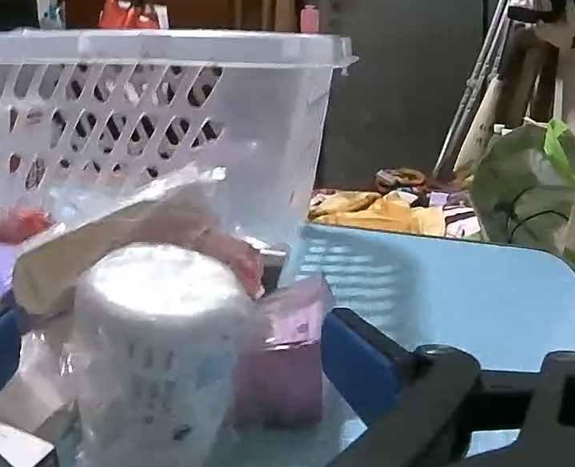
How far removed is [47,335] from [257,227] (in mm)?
134

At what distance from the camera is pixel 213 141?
27.4 cm

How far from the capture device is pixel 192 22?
2319mm

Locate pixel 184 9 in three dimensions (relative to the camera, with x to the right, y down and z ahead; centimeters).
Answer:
(-40.8, -92.2, 230.2)

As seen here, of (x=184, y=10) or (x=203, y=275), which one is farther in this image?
(x=184, y=10)

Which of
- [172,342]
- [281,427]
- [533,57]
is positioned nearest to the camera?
[172,342]

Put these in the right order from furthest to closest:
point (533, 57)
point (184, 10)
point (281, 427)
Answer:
point (184, 10)
point (533, 57)
point (281, 427)

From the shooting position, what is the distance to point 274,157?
0.28 meters

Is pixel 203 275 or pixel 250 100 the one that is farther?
pixel 250 100

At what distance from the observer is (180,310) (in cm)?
13.7

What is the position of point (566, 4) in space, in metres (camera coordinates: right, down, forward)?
(0.644, -0.479, 1.153)

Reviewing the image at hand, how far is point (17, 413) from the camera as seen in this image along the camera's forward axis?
161mm

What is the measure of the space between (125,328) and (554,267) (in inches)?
12.56

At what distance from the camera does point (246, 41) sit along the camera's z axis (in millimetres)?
244

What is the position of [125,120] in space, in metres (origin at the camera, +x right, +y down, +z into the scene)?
(-0.077, -0.054, 0.273)

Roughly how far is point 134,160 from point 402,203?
3.362 ft

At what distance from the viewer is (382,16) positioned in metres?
2.52

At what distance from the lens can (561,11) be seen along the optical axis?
116.5cm

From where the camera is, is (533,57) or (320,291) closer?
(320,291)

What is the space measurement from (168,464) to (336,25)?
102.79 inches

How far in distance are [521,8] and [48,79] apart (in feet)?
4.15

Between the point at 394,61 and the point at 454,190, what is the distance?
3.691ft

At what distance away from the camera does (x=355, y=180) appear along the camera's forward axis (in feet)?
8.95
